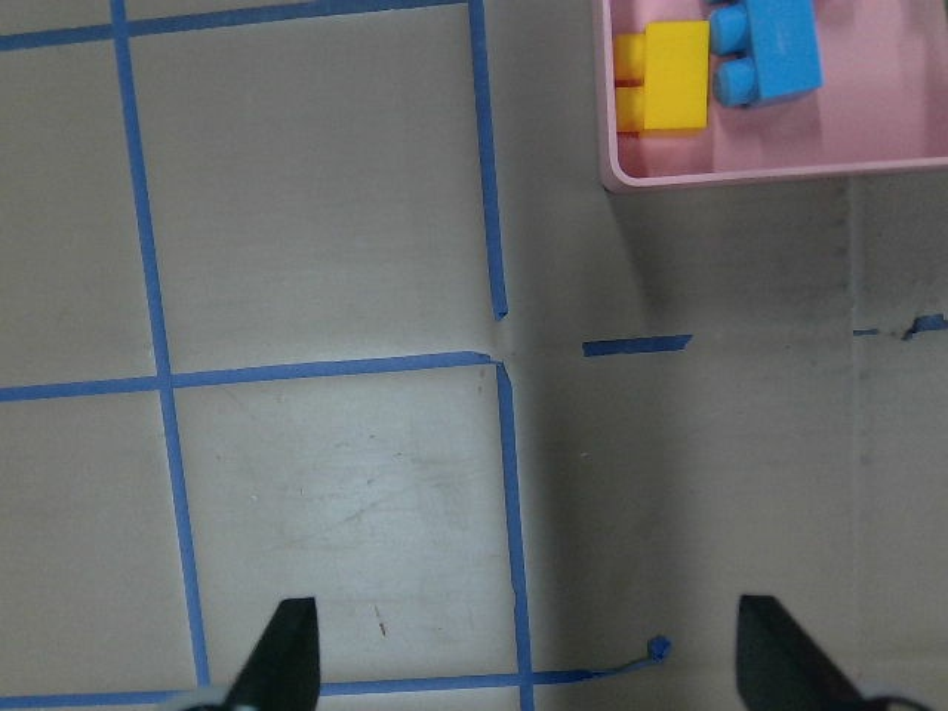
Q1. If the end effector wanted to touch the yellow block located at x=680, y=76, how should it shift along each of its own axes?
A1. 11.3 cm right / 20.3 cm up / 28.5 cm forward

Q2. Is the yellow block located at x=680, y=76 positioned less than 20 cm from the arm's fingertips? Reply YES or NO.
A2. NO

